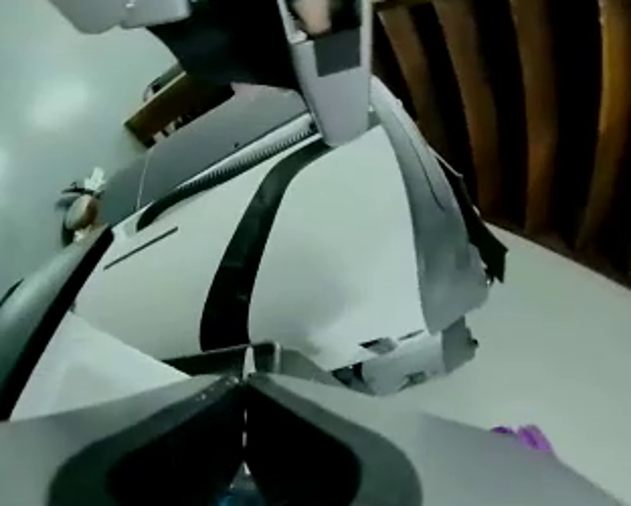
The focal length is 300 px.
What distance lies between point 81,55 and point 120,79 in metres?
0.26

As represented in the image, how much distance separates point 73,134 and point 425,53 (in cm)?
158.7

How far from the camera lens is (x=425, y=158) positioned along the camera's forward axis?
0.49 m

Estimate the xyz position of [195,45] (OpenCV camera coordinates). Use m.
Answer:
(-0.054, -0.099, 0.118)

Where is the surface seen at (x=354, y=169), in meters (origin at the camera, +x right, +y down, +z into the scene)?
(0.065, -0.131, 0.476)

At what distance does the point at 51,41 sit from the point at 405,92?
1737 mm

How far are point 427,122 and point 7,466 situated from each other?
1783 millimetres

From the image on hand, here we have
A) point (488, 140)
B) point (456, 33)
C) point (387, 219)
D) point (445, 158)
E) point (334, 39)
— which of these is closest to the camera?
point (334, 39)

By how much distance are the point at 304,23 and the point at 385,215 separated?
0.37 metres

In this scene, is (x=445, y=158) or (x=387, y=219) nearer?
(x=387, y=219)

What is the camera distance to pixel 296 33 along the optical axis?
96 millimetres

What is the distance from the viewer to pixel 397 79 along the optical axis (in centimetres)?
146.8

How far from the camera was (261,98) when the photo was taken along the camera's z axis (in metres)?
0.65

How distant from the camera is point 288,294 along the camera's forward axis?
47.6cm

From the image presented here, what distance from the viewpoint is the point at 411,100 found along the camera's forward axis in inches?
56.68

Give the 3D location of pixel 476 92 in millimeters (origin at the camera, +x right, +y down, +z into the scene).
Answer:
(713, -663, 1176)

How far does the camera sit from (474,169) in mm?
1506

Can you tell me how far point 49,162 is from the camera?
0.80 m

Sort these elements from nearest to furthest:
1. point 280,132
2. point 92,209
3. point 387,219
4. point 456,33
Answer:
point 387,219 → point 280,132 → point 92,209 → point 456,33

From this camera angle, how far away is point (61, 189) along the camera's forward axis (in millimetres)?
837

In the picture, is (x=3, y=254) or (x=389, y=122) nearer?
(x=389, y=122)

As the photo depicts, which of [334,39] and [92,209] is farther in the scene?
[92,209]

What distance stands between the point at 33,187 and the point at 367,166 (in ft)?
3.41
